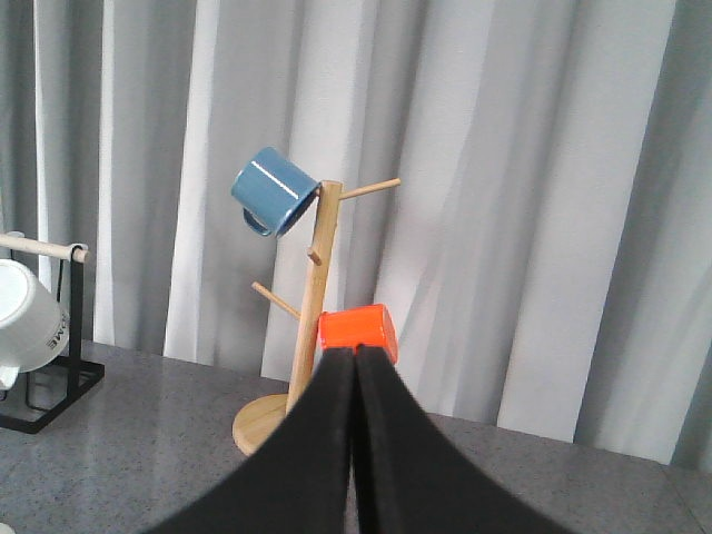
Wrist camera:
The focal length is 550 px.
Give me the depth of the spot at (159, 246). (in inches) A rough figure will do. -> Roughly 29 in.
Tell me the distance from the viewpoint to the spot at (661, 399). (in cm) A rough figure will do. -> The depth is 66 cm.
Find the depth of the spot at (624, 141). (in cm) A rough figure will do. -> I'd say 59 cm.
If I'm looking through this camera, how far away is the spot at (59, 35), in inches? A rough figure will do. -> About 26 in from the camera.
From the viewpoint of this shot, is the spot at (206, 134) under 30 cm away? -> No
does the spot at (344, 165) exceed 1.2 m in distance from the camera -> No
